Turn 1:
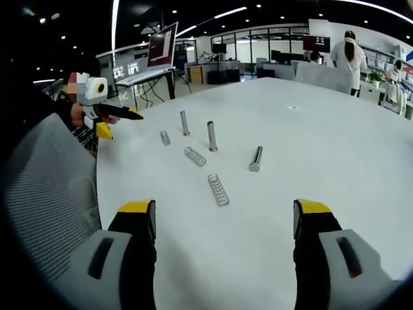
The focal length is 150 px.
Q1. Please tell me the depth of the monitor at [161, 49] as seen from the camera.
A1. About 64.9 cm.

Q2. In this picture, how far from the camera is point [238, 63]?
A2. About 414.4 cm.

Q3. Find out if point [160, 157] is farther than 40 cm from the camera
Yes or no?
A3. No.

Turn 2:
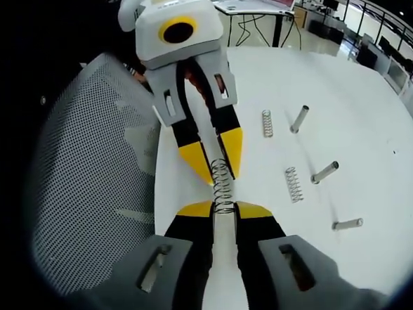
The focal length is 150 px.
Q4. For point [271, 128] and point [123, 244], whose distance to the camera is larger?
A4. Point [271, 128].

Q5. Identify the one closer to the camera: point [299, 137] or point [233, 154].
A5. Point [233, 154].

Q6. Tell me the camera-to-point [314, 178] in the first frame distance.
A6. About 19.6 cm.

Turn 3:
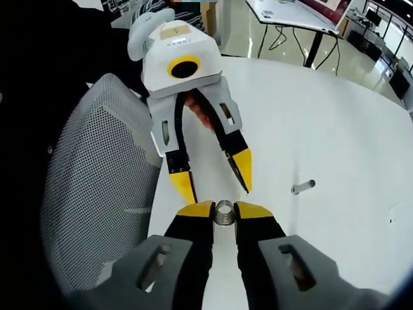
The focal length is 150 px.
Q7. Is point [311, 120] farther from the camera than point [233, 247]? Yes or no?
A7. Yes.

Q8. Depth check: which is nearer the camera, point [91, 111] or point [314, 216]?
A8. Point [91, 111].

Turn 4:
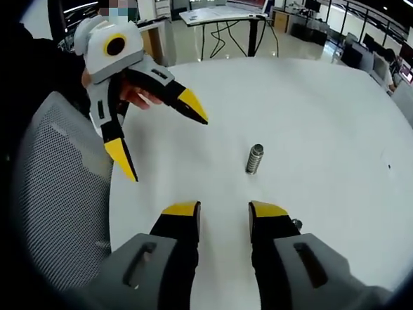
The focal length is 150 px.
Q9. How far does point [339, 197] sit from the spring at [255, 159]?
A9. About 16.8 cm.

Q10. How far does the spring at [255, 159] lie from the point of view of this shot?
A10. About 17.1 cm.

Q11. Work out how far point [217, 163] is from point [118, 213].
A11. About 17.3 cm.

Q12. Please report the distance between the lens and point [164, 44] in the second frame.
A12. About 8.7 cm.

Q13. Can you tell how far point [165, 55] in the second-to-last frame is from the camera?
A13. About 8.5 cm.

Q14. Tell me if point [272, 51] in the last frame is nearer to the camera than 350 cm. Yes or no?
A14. Yes.

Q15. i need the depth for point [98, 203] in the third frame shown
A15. About 17.6 cm.

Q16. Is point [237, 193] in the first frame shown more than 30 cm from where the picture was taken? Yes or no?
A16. No.

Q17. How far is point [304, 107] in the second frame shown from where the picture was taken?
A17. About 18.3 cm.

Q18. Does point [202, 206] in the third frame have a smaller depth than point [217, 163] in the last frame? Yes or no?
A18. Yes.

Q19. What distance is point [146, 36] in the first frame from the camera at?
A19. About 409.1 cm.

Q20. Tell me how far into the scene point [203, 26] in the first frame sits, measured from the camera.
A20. About 424.9 cm.

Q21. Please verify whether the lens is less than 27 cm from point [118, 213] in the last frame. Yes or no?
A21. Yes.

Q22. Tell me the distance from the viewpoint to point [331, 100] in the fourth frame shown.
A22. About 28.8 cm.

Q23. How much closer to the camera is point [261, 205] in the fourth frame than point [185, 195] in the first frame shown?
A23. 11.7 cm.

